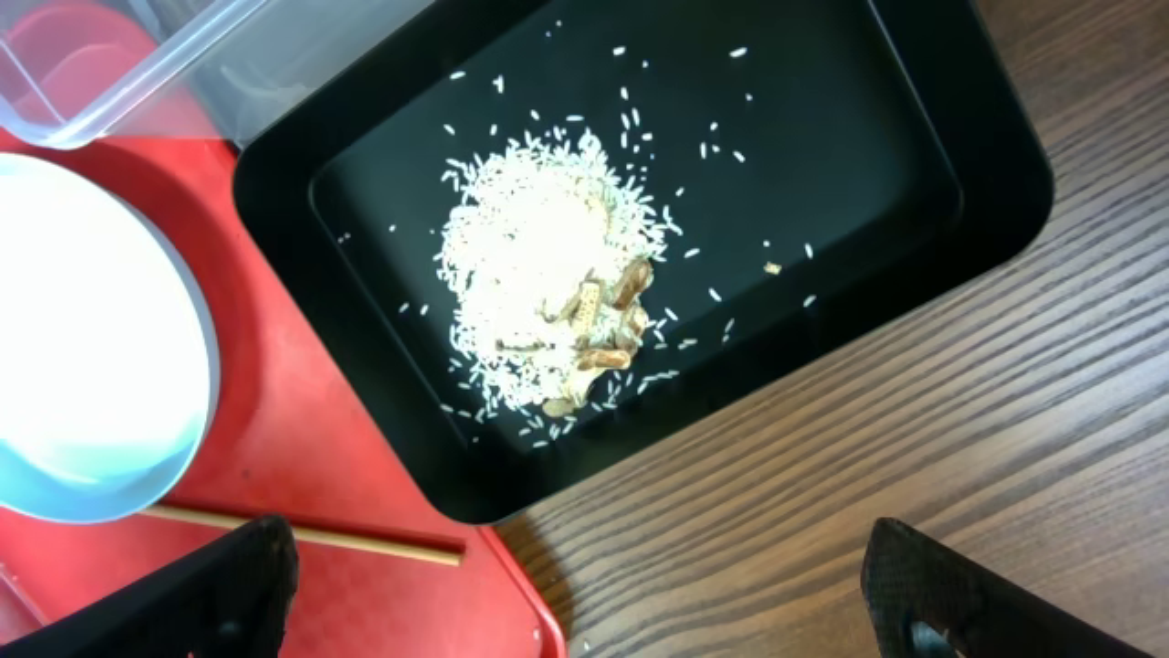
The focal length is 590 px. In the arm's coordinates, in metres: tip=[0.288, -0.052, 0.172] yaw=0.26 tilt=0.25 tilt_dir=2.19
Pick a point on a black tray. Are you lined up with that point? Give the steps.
Black tray: at (895, 174)
Going straight down, the gripper lands at: (615, 329)
Offset right in the image ≈ 0.114 m
Offset up in the image ≈ 0.068 m
Image right, in the arm's axes = (cos(yaw), sin(yaw)) = (cos(0.26), sin(0.26)) = (0.966, 0.257)
Image up, in the arm's axes = (-sin(yaw), cos(yaw)) = (-0.257, 0.966)
Move = offset right × image right + offset up × image up = 0.114 × (0.966, 0.257) + 0.068 × (-0.257, 0.966) = (0.093, 0.095) m
New position = tip + move = (0.288, -0.052) + (0.093, 0.095) = (0.381, 0.043) m
Distance to move = √(0.093² + 0.095²) = 0.133 m
Lined up (within 0.02 m)? 0.133 ≥ 0.02, so no
